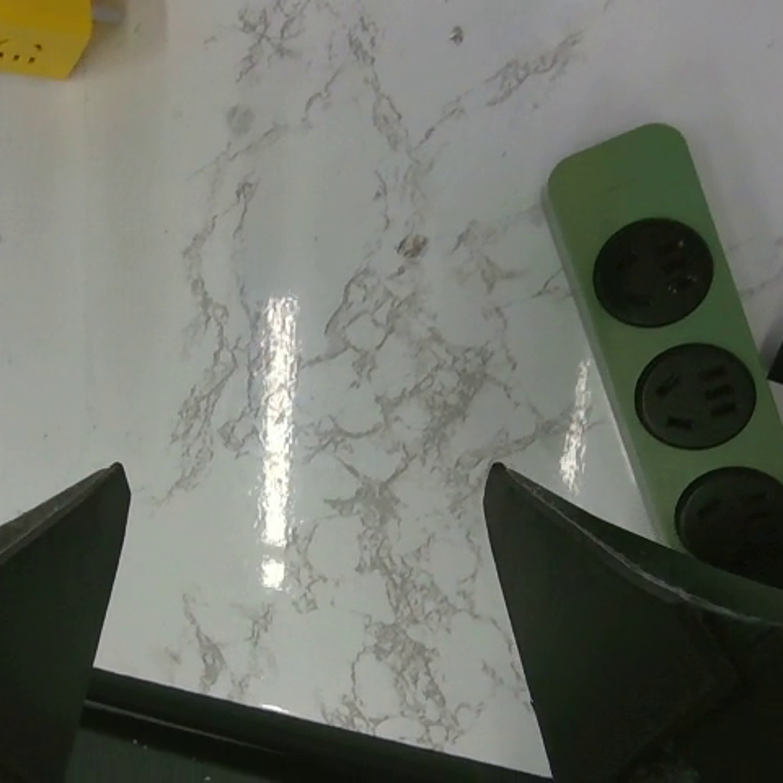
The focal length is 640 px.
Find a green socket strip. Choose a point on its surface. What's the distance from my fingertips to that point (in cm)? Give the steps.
Where the fingertips would meet: pixel (303, 482), depth ~ 14.9 cm
Green socket strip: pixel (632, 224), depth ~ 21.5 cm
Forward = object depth - fingertip depth = 21.5 - 14.9 = 6.6 cm
Right of the fingertips ~ 11.1 cm
Down from the fingertips ~ -7.8 cm
Distance = sqrt(forward**2 + right**2 + down**2) = sqrt(6.6**2 + 11.1**2 + (-7.8)**2) = 15.1 cm
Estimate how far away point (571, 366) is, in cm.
25.4
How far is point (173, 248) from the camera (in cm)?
29.9
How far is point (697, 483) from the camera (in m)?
0.219
